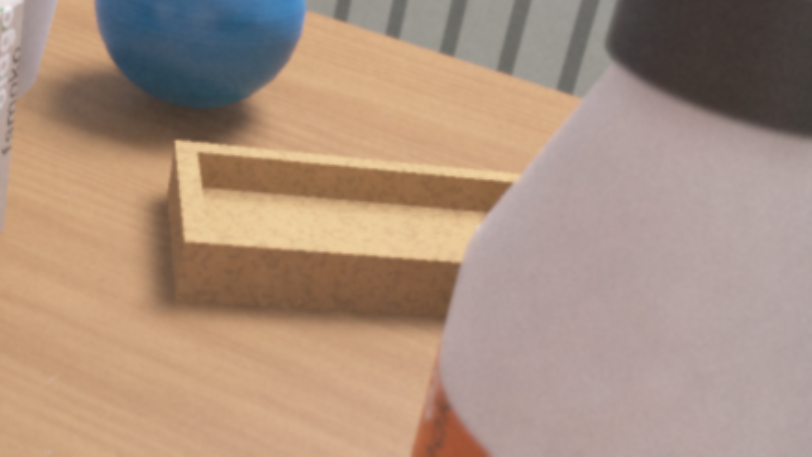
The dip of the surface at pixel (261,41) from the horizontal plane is 90°.
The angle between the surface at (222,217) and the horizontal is 0°.
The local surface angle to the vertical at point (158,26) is 0°.
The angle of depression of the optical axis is 27°.
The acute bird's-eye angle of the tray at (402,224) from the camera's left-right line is 13°.
